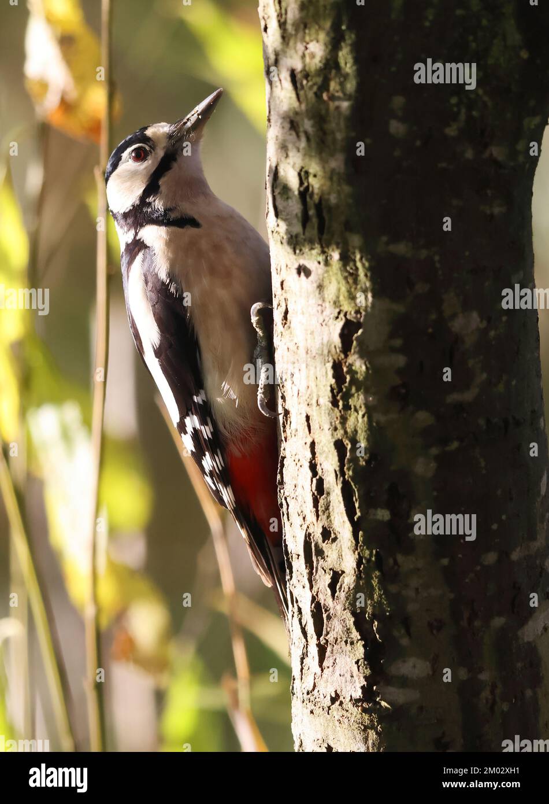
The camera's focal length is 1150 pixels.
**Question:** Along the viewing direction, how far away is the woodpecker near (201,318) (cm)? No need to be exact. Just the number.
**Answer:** 43

